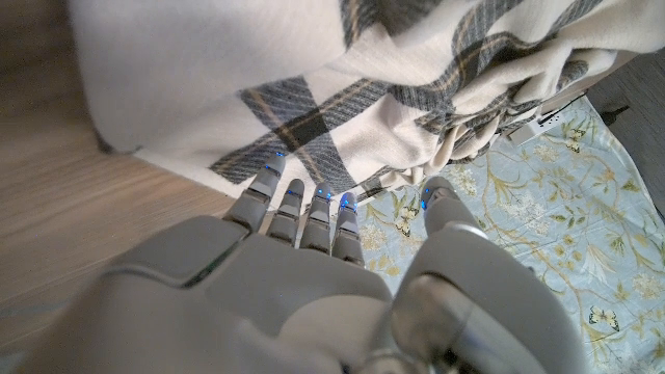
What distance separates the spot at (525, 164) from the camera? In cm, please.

75.5

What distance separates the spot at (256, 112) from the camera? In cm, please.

14.8

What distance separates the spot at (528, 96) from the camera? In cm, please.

24.4

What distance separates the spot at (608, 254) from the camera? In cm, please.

68.7

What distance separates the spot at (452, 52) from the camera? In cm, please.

16.8

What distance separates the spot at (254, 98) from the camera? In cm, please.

13.6

